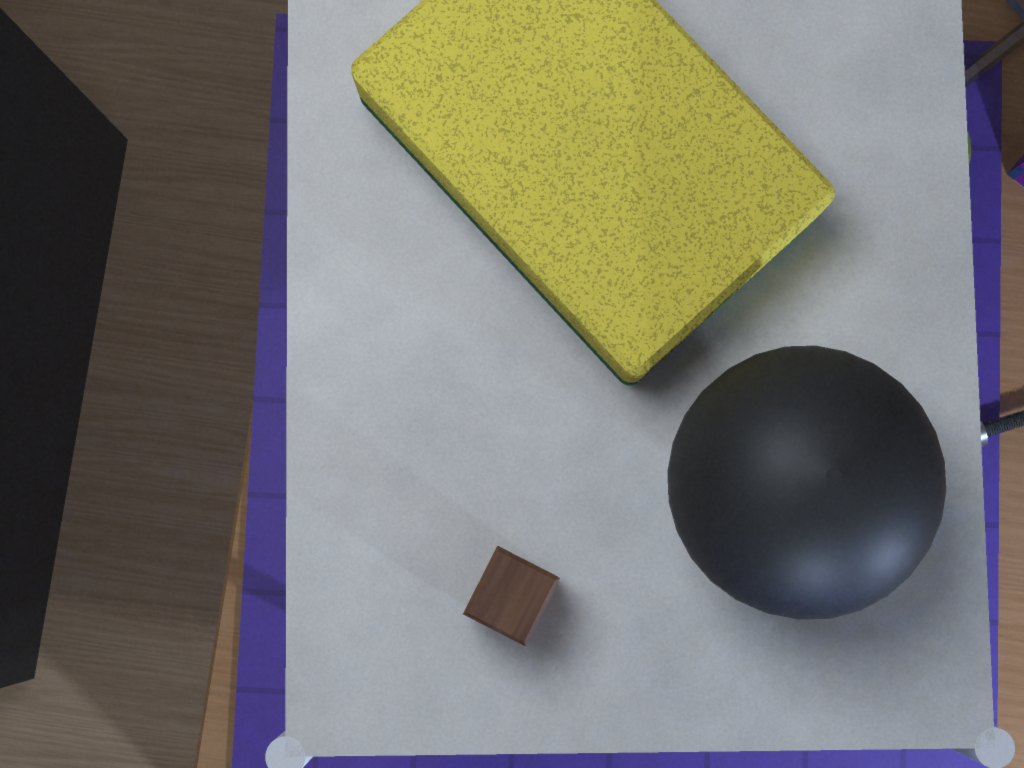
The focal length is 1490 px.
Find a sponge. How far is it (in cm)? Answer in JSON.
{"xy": [595, 159], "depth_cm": 38.1}
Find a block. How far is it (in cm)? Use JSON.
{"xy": [511, 596], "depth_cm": 36.9}
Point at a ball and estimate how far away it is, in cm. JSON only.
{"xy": [806, 482], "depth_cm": 33.3}
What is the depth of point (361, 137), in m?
0.41
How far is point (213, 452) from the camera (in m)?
1.47
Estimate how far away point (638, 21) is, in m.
0.38
